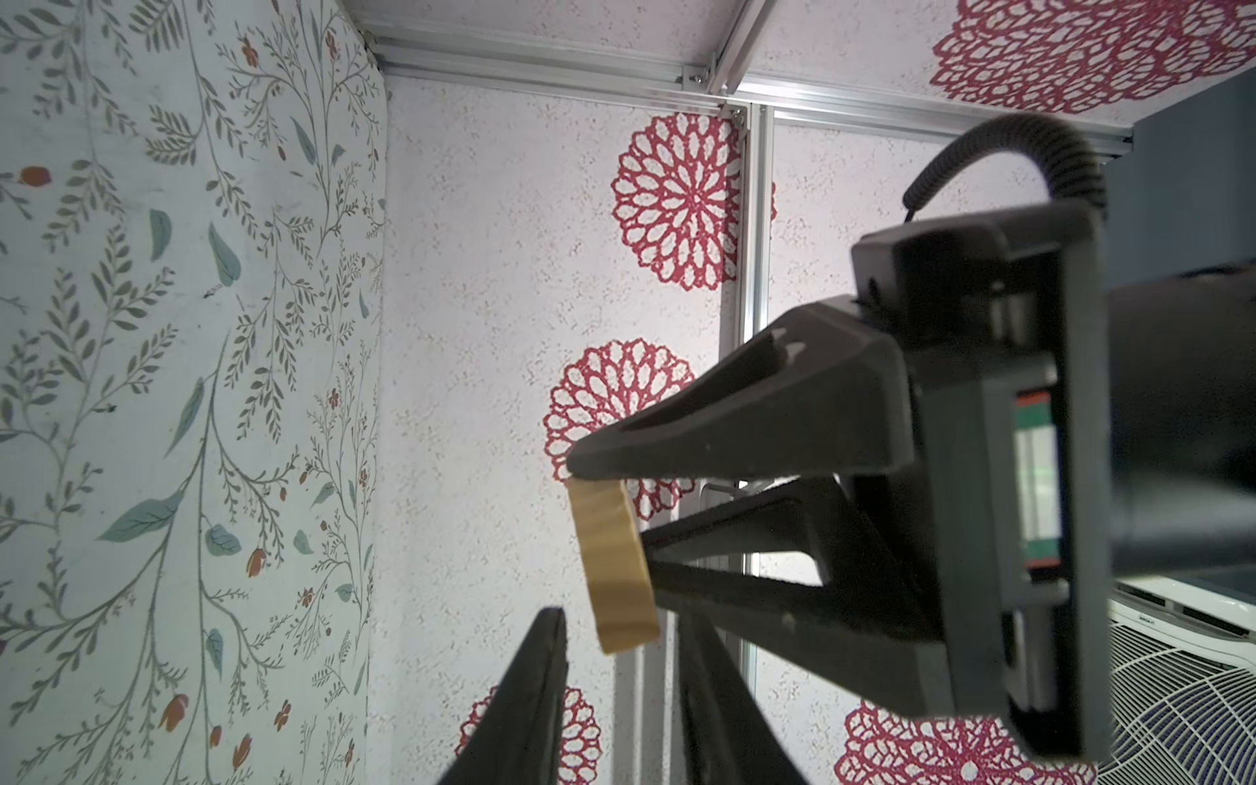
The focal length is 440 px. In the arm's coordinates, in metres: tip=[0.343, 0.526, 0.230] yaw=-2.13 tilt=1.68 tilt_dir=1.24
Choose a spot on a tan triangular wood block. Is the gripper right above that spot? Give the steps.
Tan triangular wood block: pixel (609, 557)
Going straight down, the gripper lands at: (618, 632)
Gap right in the image ~ -0.013 m
Gap up in the image ~ -0.008 m (as if seen from straight overhead; perspective puts the point's pixel above the landing spot)
Image right, in the arm's axes = (cos(yaw), sin(yaw)) = (cos(-2.13), sin(-2.13)) = (-0.531, -0.848)
Image up, in the arm's axes = (-sin(yaw), cos(yaw)) = (0.848, -0.531)
Move = gap right * image right + gap up * image up = -0.013 * (-0.531, -0.848) + (-0.008) * (0.848, -0.531) = (0.000, 0.015) m
New position = tip + move = (0.343, 0.526) + (0.000, 0.015) = (0.343, 0.541) m
Length of the move = sqrt(0.000**2 + 0.015**2) = 0.015 m
Lined up (within 0.02 m)? 0.015 < 0.02, so yes
